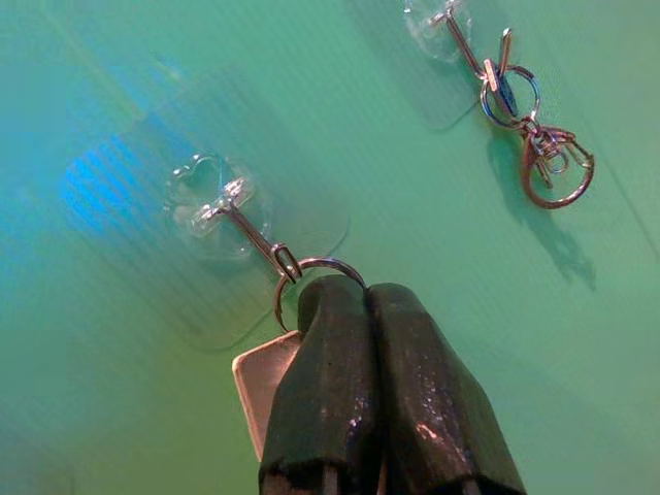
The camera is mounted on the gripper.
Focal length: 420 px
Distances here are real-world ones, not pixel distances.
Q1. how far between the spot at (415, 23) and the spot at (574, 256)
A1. 11 cm

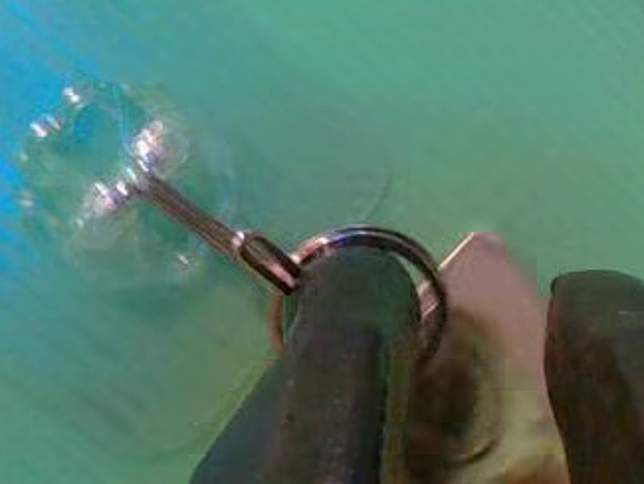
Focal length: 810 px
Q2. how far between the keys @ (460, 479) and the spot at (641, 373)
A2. 5 cm

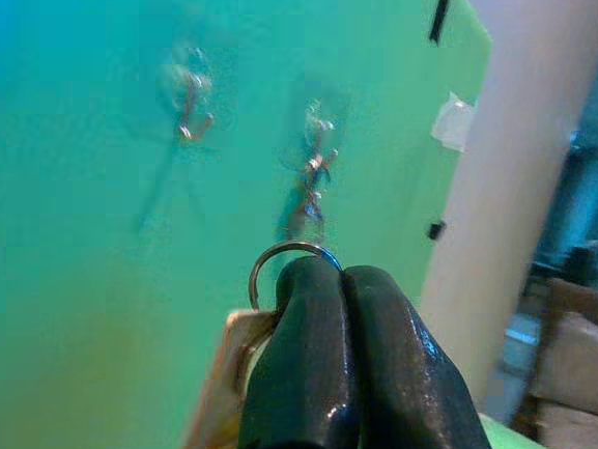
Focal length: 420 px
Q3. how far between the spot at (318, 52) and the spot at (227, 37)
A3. 7 cm

